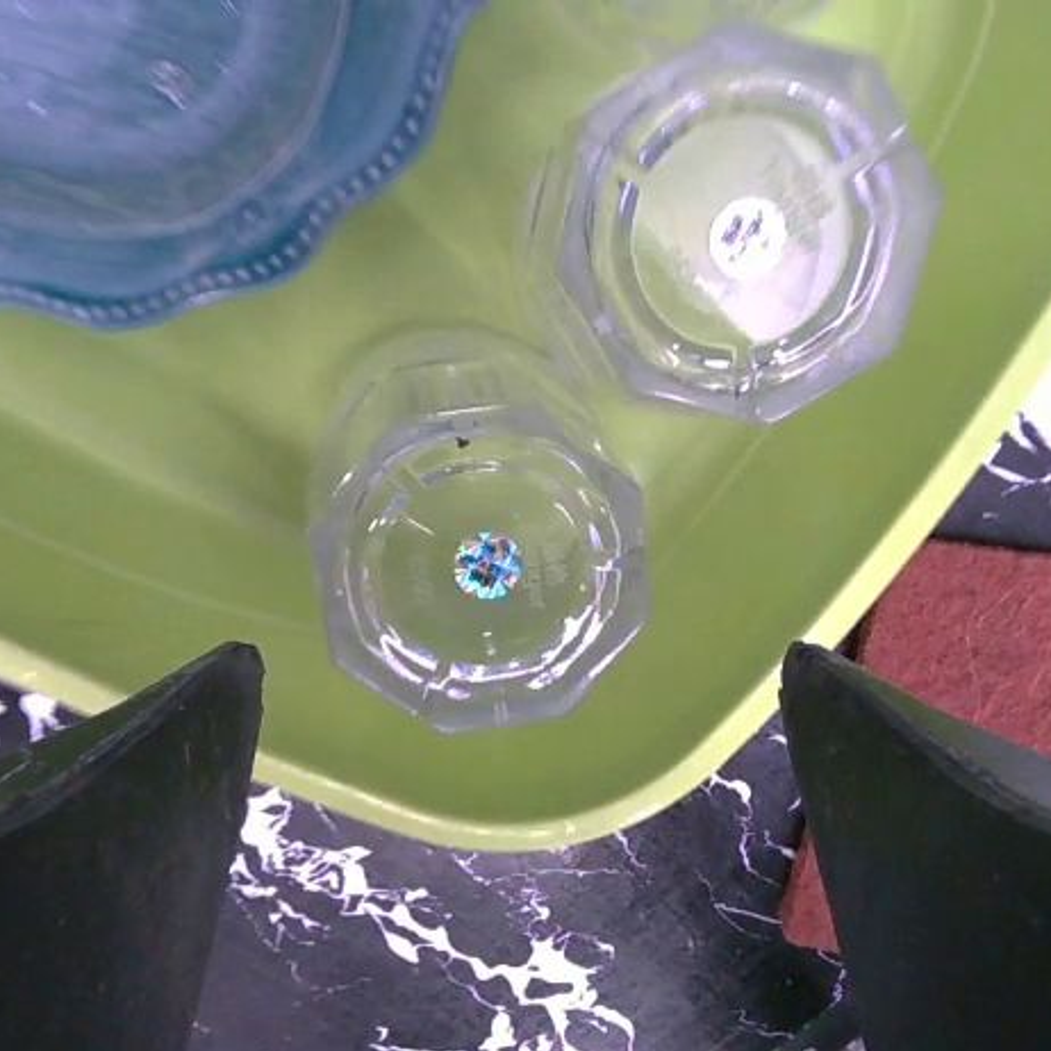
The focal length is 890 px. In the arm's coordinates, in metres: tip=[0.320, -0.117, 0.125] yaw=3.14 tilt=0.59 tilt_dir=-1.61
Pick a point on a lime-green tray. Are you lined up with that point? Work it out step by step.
Lime-green tray: pixel (55, 501)
Where the gripper would land: (524, 621)
Offset right in the picture ≈ -0.119 m
Offset up in the picture ≈ 0.012 m
Picture right, in the arm's axes = (cos(yaw), sin(yaw)) = (cos(3.14), sin(3.14)) = (-1.000, 0.002)
Picture up, in the arm's axes = (-sin(yaw), cos(yaw)) = (-0.002, -1.000)
Move = offset right × picture right + offset up × picture up = -0.119 × (-1.000, 0.002) + 0.012 × (-0.002, -1.000) = (0.119, -0.012) m
Goal = tip + move = (0.320, -0.117) + (0.119, -0.012) = (0.439, -0.129) m
Distance to move = √(0.119² + (-0.012)²) = 0.120 m
Lined up (within 0.02 m)? 0.120 ≥ 0.02, so no
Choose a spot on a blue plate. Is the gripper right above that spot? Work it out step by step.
Blue plate: pixel (80, 160)
Where the gripper would land: (524, 621)
Offset right in the picture ≈ -0.102 m
Offset up in the picture ≈ 0.093 m
Picture right, in the arm's axes = (cos(yaw), sin(yaw)) = (cos(3.14), sin(3.14)) = (-1.000, 0.002)
Picture up, in the arm's axes = (-sin(yaw), cos(yaw)) = (-0.002, -1.000)
Move = offset right × picture right + offset up × picture up = -0.102 × (-1.000, 0.002) + 0.093 × (-0.002, -1.000) = (0.102, -0.093) m
Goal = tip + move = (0.320, -0.117) + (0.102, -0.093) = (0.422, -0.210) m
Distance to move = √(0.102² + (-0.093)²) = 0.138 m
Lined up (within 0.02 m)? 0.138 ≥ 0.02, so no
